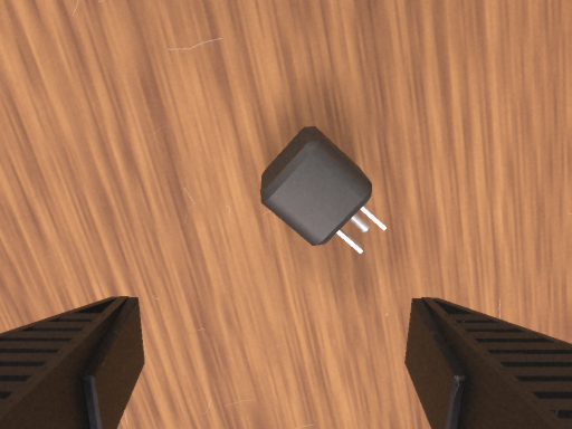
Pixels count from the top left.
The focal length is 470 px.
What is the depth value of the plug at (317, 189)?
16 centimetres
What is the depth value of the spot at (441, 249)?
21 centimetres
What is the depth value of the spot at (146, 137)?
19 centimetres
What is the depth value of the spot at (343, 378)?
23 centimetres
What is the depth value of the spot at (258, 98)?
19 centimetres
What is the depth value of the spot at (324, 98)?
19 centimetres
